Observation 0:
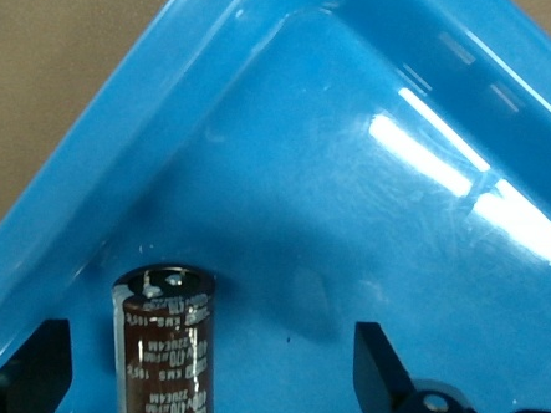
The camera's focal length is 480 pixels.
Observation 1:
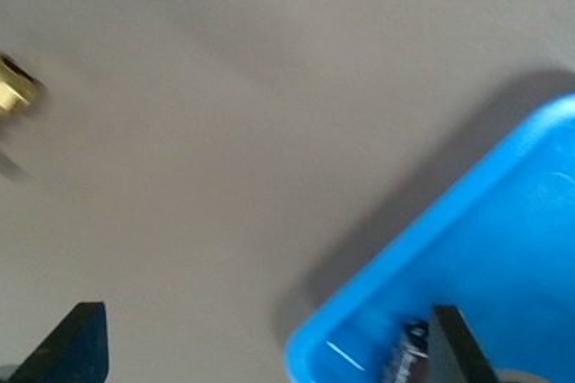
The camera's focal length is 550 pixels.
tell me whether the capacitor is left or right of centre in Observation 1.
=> Right
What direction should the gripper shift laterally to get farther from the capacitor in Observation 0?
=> Right
